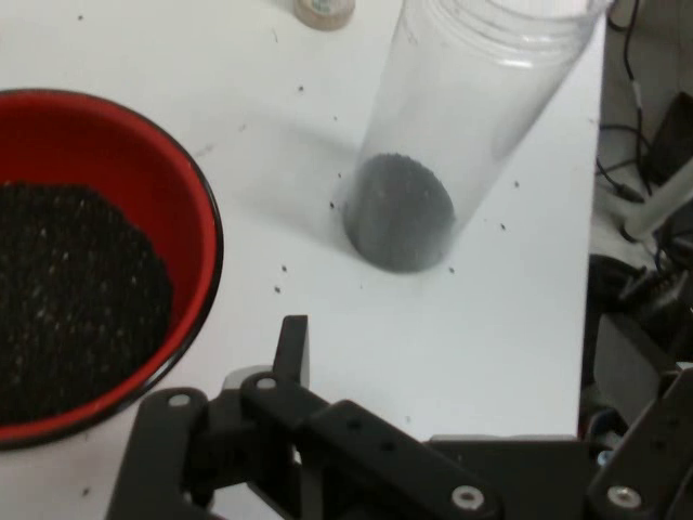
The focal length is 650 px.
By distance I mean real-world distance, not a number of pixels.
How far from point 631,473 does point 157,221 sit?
258 mm

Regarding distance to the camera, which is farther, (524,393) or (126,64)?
(126,64)

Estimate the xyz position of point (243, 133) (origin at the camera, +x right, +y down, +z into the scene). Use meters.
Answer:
(-0.059, -0.072, 0.374)

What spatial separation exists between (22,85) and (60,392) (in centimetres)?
19.4

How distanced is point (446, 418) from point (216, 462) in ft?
0.69

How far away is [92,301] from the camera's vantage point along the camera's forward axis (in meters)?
0.29

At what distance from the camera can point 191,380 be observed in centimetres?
31.1

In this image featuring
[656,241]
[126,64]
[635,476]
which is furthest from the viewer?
[656,241]

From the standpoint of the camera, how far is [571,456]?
0.11 meters

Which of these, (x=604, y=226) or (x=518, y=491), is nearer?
(x=518, y=491)

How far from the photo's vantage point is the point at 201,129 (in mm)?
371

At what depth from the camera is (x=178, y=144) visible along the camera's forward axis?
293 millimetres

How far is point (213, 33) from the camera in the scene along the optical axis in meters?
0.40

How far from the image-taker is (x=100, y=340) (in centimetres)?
27.6

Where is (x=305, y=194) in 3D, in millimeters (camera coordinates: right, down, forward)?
(-23, -36, 364)

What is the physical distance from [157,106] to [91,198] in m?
0.08

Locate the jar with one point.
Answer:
(454, 118)

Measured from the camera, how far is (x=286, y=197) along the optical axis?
0.36 m

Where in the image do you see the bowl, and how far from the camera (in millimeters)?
(201,221), 280 millimeters
